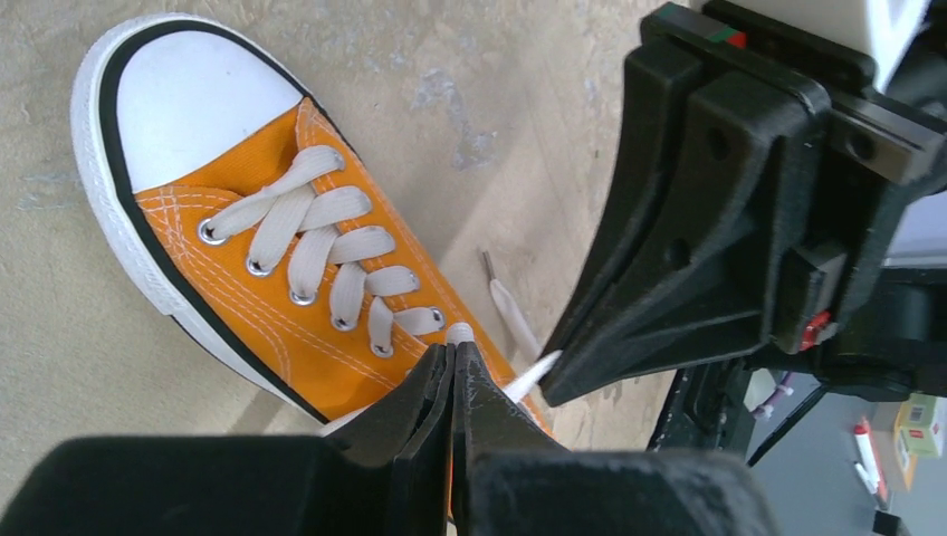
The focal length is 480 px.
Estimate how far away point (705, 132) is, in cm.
11.0
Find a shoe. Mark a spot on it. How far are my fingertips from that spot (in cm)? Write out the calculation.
Where the fingertips would meet: at (455, 354), depth ~ 14.8 cm
Shoe: at (265, 245), depth ~ 15.4 cm
Ahead = object depth - fingertip depth = 15.4 - 14.8 = 0.6 cm
Right of the fingertips ~ -6.2 cm
Down from the fingertips ~ -3.4 cm
Distance = sqrt(ahead**2 + right**2 + down**2) = sqrt(0.6**2 + (-6.2)**2 + (-3.4)**2) = 7.1 cm
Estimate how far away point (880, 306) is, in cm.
31.7
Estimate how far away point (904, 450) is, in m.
0.638
